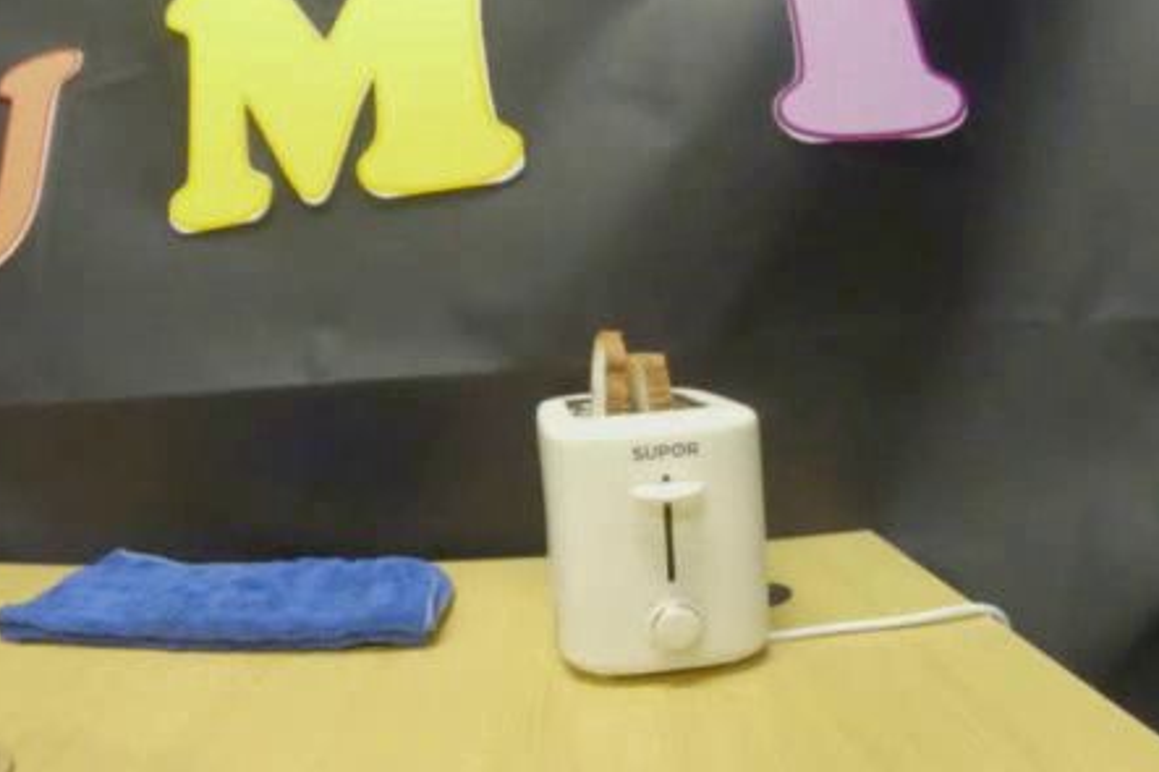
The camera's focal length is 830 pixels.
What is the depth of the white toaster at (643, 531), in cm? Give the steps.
Actual size ~ 12.1 cm
Opposite edges: (547, 539), (761, 523)
Apparent size = sqrt((761 - 547)**2 + (539 - 523)**2) = 215 px
Distance from the camera = focal length * actual size / apparent size = 830 * 12.1 / 215 = 46.7 cm
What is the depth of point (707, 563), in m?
0.45
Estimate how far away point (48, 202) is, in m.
0.75
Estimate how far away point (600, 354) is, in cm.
56.3
